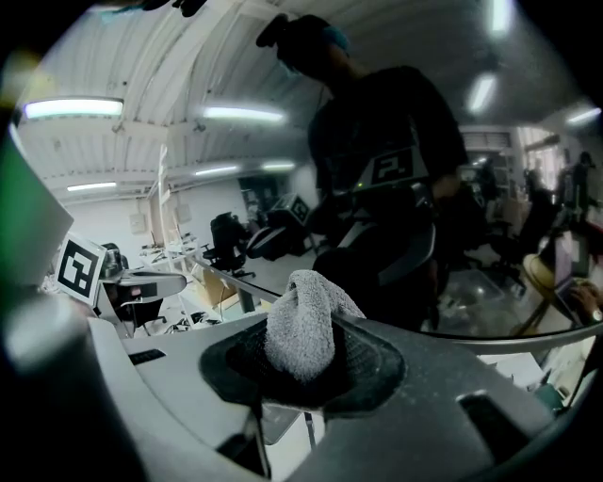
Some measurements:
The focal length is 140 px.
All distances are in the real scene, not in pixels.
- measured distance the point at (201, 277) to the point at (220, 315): 28.1 cm.
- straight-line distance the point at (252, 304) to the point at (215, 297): 51.1 cm.
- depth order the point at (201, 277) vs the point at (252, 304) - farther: The point at (201, 277).
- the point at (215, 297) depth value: 84.0 cm.
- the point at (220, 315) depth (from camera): 77.1 cm.
